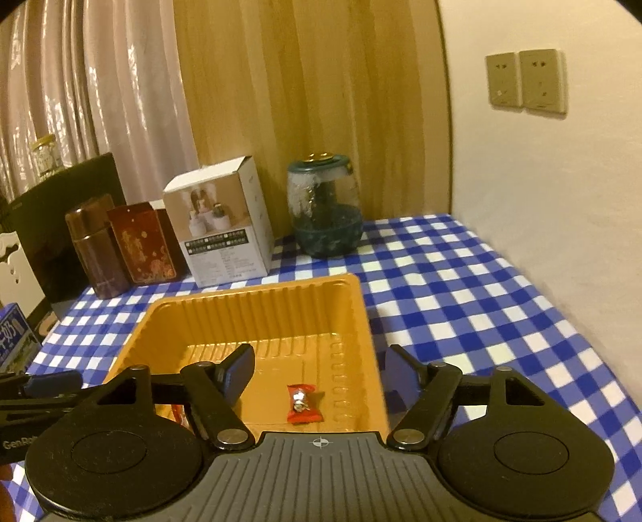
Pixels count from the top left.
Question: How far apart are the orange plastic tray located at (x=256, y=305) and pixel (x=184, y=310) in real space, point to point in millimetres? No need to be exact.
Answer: 99 millimeters

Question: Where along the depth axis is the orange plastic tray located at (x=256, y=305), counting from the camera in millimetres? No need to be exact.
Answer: 351 millimeters

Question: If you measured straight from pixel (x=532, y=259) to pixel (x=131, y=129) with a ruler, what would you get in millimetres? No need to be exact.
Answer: 1642 millimeters

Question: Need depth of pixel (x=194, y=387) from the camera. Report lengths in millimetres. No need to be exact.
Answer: 78 millimeters

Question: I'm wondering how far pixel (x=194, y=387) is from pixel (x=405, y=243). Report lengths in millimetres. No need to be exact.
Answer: 498 millimeters

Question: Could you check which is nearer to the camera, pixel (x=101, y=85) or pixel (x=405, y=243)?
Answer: Pixel (x=405, y=243)

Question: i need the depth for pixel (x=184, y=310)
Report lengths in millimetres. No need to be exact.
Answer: 358 millimeters

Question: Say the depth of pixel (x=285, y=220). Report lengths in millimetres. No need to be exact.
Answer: 592 millimeters

